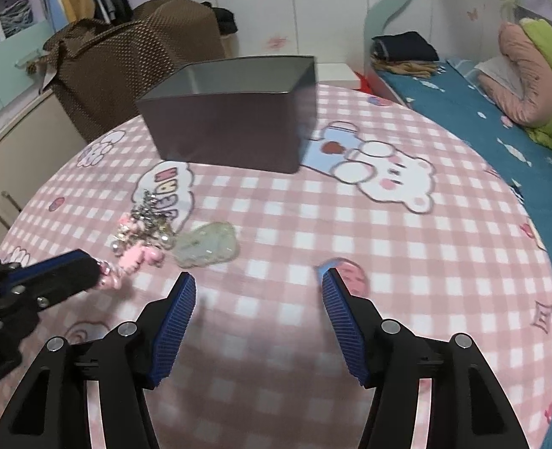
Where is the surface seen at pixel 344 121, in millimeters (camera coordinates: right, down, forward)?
(71, -104, 247)

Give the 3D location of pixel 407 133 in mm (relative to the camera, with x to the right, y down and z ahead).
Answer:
(132, -88, 226)

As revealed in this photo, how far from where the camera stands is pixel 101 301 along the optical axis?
14.5 cm

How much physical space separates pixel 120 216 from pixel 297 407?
7.70 inches

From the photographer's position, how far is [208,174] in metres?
0.215

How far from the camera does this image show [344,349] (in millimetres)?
88

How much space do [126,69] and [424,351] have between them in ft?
2.852

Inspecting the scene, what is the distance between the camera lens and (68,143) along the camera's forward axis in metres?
0.704

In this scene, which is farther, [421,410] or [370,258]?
[370,258]

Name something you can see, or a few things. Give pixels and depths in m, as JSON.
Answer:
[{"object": "pink charm", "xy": [110, 277], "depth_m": 0.124}, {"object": "pink checked cloth", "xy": [409, 271], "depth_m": 0.141}]

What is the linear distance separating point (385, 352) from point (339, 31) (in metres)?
1.538

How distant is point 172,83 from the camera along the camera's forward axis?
20.2 cm

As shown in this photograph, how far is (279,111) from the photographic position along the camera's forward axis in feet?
0.534

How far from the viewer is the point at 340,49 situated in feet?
3.931

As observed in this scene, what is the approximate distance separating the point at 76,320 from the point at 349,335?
0.174 m

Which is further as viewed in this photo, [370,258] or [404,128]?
[404,128]

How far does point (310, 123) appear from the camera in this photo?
8.45 inches

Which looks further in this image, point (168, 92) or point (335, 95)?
point (335, 95)
